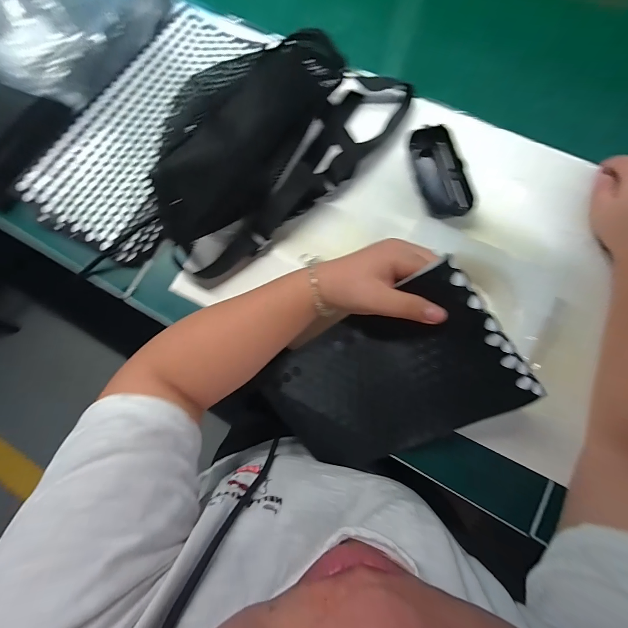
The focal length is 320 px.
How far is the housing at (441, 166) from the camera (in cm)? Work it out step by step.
Opposite edges: (424, 127), (454, 217)
Real size ≈ 10.7 cm
Size in the image = √((454 − 424)² + (217 − 127)²) = 95 px
Depth = focal length × real size ÷ size in the image = 320 × 10.7 ÷ 95 = 36.0 cm
